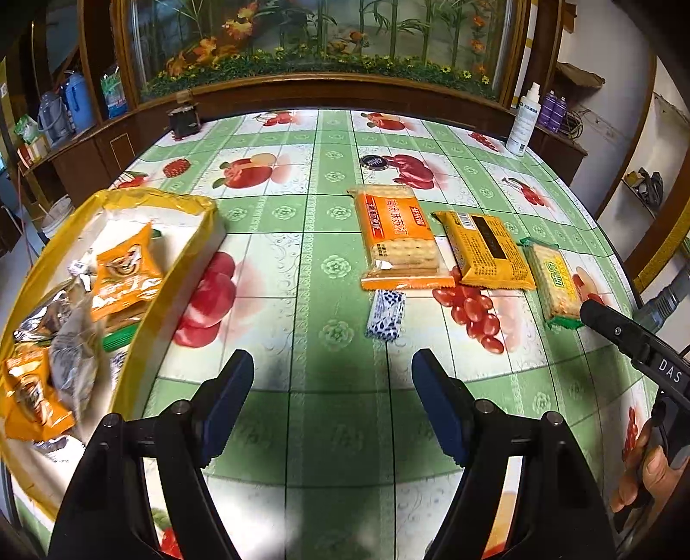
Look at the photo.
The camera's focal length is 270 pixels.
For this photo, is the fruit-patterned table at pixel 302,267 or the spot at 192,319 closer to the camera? The spot at 192,319
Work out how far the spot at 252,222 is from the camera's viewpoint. 0.235 metres
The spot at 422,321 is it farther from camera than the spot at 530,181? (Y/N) N
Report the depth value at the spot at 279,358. 0.160 metres
